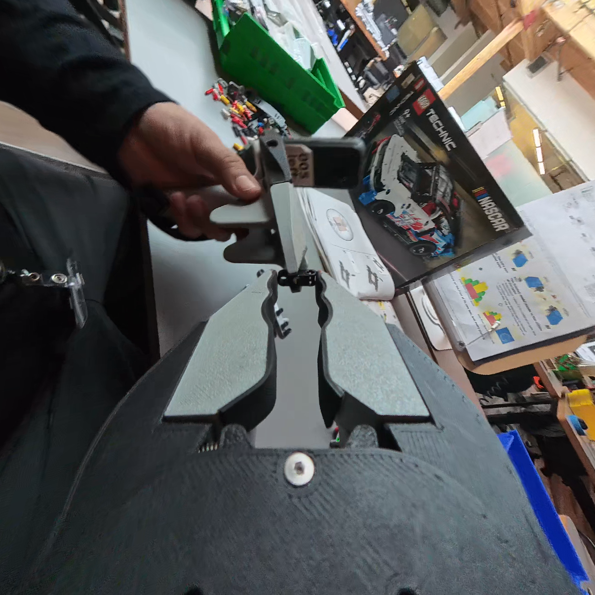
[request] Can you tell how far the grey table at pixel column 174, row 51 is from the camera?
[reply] 425 mm
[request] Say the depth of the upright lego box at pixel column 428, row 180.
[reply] 524 mm
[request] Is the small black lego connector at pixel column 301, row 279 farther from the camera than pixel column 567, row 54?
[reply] Nope
